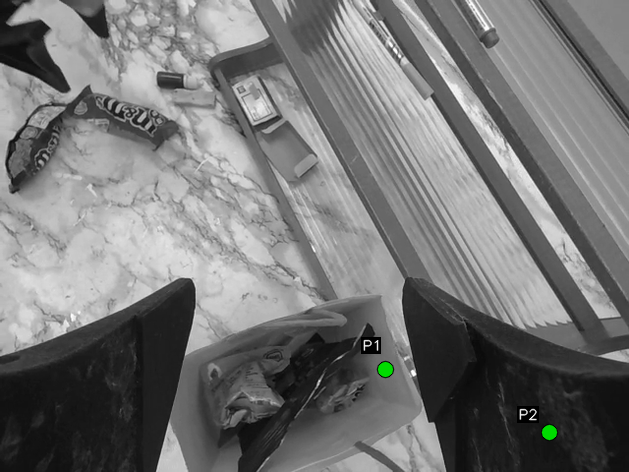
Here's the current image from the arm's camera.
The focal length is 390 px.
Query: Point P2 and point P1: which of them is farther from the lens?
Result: Point P1.
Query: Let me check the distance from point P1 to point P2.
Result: Approx. 24.9cm.
